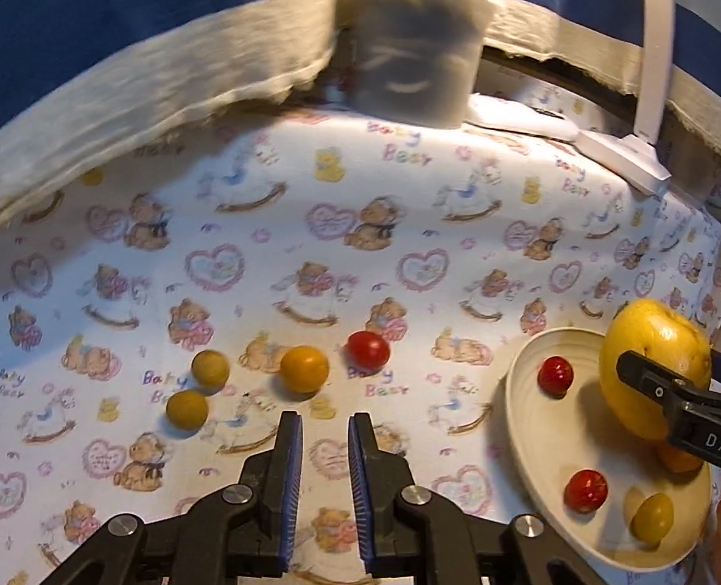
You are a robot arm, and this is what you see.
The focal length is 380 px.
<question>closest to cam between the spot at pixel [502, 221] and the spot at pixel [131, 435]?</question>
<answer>the spot at pixel [131, 435]</answer>
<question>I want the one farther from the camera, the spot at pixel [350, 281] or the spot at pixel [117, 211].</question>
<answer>the spot at pixel [350, 281]</answer>
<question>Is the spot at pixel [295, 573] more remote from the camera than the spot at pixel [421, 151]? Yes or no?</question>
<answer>no</answer>
